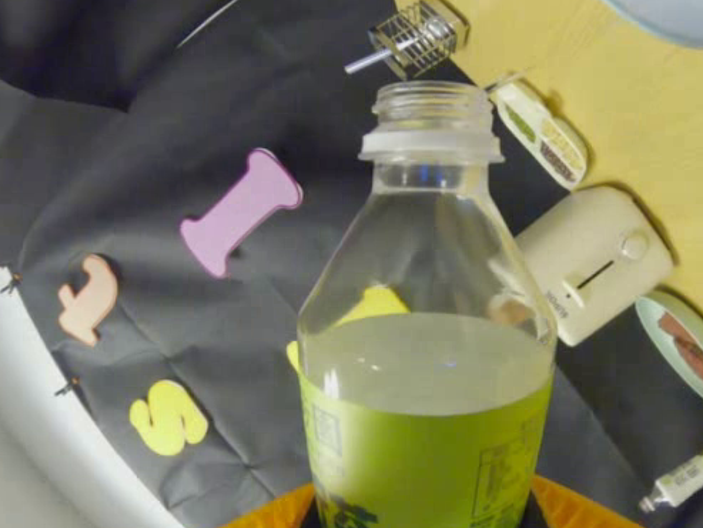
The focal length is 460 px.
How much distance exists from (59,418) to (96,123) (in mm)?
1085

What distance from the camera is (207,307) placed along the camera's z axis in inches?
37.40

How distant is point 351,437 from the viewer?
0.090m

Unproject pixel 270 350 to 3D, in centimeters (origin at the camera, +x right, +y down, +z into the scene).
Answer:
(-17.0, 19.9, 91.9)

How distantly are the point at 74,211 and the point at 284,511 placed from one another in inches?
45.66

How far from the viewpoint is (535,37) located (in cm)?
45.1

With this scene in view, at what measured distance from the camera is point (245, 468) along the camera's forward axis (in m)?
0.977

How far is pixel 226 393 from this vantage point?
0.967 metres

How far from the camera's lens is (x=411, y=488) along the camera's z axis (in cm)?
8.7

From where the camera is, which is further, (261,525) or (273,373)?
(273,373)

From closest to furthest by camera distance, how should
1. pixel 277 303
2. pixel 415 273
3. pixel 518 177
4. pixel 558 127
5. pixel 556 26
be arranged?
pixel 415 273, pixel 556 26, pixel 558 127, pixel 518 177, pixel 277 303

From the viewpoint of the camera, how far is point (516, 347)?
8.7 centimetres

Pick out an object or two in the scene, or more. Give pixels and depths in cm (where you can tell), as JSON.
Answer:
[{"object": "cream toaster-like box", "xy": [592, 263], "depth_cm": 43.1}, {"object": "flat packet", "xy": [538, 134]}, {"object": "small round dish", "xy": [683, 347]}, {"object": "small wire basket", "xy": [417, 36]}]

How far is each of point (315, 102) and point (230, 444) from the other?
871 millimetres

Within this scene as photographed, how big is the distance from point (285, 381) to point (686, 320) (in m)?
0.749

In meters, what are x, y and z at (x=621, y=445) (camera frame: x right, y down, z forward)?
(0.486, 0.383, 0.675)

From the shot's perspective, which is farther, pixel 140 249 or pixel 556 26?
pixel 140 249

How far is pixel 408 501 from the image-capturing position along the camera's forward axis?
8.7 cm
